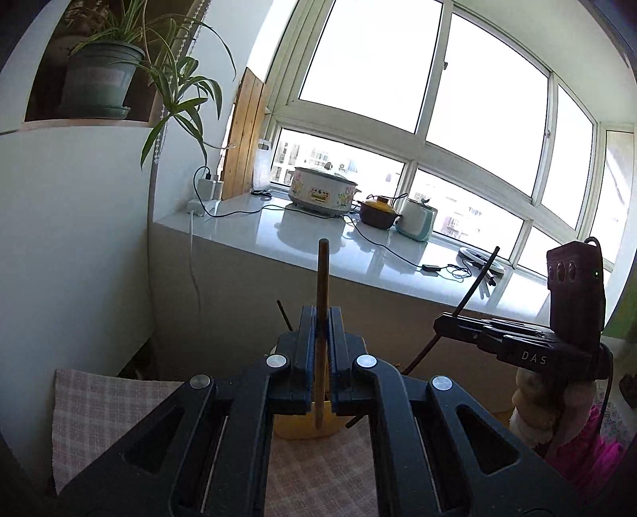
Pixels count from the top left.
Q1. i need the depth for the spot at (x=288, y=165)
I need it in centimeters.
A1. 114.0 centimeters

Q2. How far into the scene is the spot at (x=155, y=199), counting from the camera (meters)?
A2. 0.423 meters

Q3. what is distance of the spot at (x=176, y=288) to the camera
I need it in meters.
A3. 0.478 meters

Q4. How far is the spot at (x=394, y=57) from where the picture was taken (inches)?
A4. 34.8 inches

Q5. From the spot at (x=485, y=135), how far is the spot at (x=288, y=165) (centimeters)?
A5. 106.8 centimeters

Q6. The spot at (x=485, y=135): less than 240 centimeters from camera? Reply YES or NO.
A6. YES

